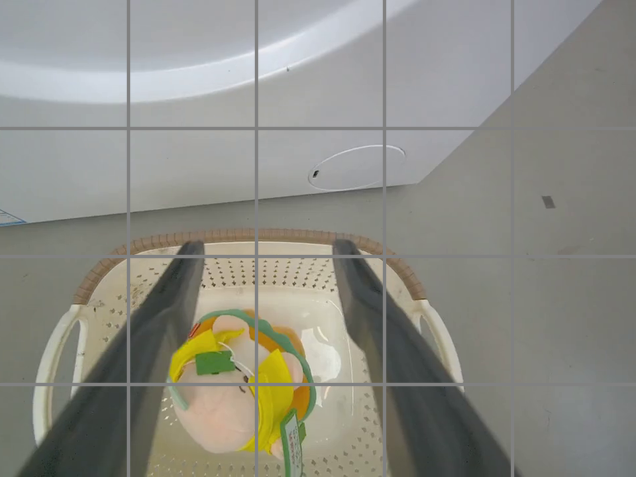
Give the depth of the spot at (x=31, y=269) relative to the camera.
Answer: 38.7 centimetres
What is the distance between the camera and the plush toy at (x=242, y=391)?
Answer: 24.9 centimetres
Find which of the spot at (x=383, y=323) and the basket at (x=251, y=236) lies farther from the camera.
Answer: the basket at (x=251, y=236)
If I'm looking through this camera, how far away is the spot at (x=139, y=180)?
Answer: 32.5 centimetres
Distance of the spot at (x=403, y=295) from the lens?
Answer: 29.4 centimetres
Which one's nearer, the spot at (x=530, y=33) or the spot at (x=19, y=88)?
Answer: the spot at (x=19, y=88)
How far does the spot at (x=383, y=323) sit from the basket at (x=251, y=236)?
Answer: 22.5 centimetres
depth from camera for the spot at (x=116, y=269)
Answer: 26.9 centimetres
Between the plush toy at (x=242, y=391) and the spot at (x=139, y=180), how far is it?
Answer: 23.8 centimetres
